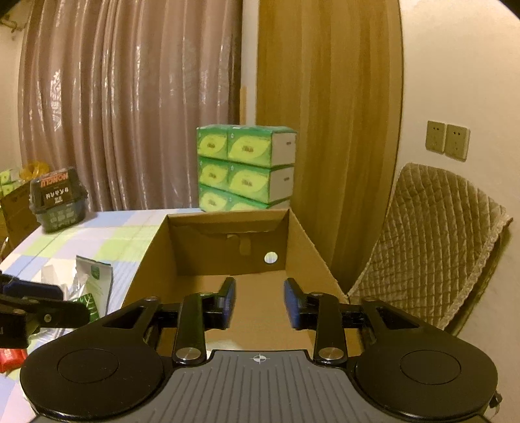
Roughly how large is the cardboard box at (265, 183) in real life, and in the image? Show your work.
Real span ≈ 15.5 cm
Edges: (228, 182), (292, 185)
Span in the image = √((292 - 228)² + (185 - 182)²) = 64 px
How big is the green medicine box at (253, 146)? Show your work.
Real span ≈ 15.8 cm
Edges: (227, 146), (295, 147)
Span in the image = √((295 - 227)² + (147 - 146)²) = 68 px
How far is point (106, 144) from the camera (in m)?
1.26
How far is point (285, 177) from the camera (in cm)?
54.7
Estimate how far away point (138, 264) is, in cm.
46.6
